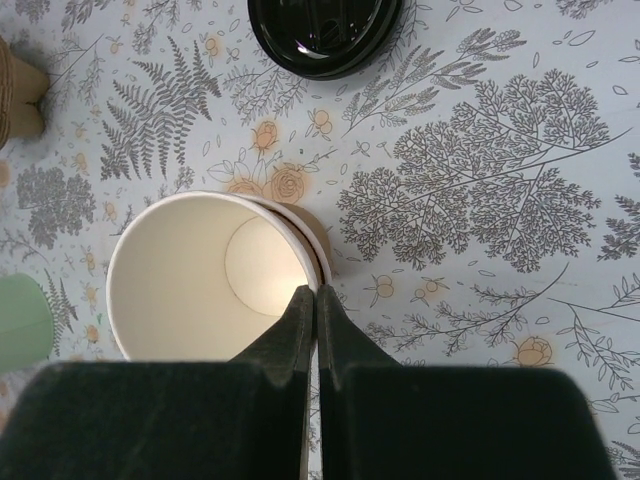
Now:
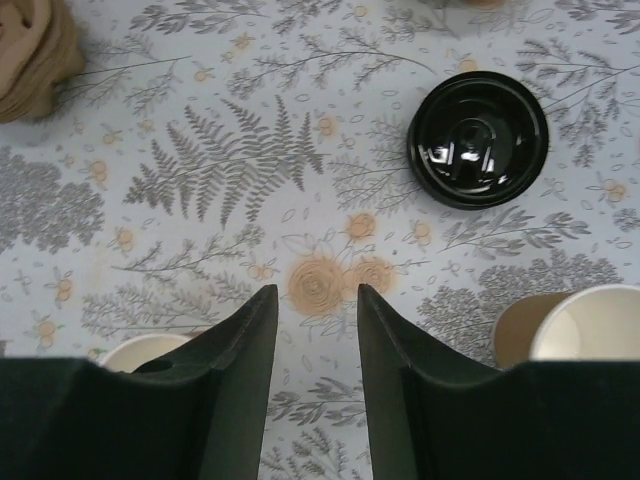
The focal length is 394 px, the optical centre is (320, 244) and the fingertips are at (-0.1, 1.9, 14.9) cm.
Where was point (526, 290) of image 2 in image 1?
[453, 147]
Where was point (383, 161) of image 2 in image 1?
[268, 58]
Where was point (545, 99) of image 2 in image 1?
out of view
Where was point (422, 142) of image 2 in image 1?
[266, 31]
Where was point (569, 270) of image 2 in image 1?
[505, 103]
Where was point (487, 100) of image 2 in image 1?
out of view
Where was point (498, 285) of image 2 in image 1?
[417, 152]
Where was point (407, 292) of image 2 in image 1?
[323, 189]
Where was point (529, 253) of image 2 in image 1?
[447, 100]
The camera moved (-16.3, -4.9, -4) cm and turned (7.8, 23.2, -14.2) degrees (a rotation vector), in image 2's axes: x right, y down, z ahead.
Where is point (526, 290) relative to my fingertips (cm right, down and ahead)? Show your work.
Match in image 1: (453, 147)
Lens distortion: small
With the camera's turn undone = (453, 147) rotated by (-7.8, -23.2, 14.2) degrees = (301, 220)
Shift in x = 301 − 526 = -225 px
Pixels from centre = 301 − 320 = -19 px
Depth = (focal length × move right − pixels from centre × move ahead) ÷ shift = (394 × (-16.3) − (-19) × (-4)) ÷ (-225) = (-6422.2 − 76) ÷ (-225) = -6498.2 ÷ (-225) = 28.9 cm
Right of the camera ≈ 15.3 cm
Down from the camera ≈ 3.4 cm
Offset = (right, down, depth) − fingertips = (15.3, 3.4, 28.9) − (-0.1, 1.9, 14.9) = (15.4, 1.5, 14.0) cm
Between the fingers? no
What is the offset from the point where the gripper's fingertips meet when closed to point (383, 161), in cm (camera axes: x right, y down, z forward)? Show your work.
Match in image 1: (268, 58)
Lens distortion: small
With the camera's turn undone = (268, 58) rotated by (-7.8, -23.2, 14.2) degrees = (144, 75)
Shift in x = 144 − 383 = -239 px
Pixels from centre = 144 − 320 = -176 px
Depth = (focal length × move right − pixels from centre × move ahead) ÷ shift = (394 × (-16.3) − (-176) × (-4)) ÷ (-239) = (-6422.2 − 704) ÷ (-239) = -7126.2 ÷ (-239) = 29.8 cm
Right of the camera = (x − centre x) × depth ÷ focal length = (383 − 320) × 29.8 ÷ 394 = 4.8 cm
Down from the camera = (y − centre y) × depth ÷ focal length = (161 − 244) × 29.8 ÷ 394 = -6.3 cm
Offset = (right, down, depth) − fingertips = (4.8, -6.3, 29.8) − (-0.1, 1.9, 14.9) = (4.9, -8.2, 14.9) cm
Between the fingers? no
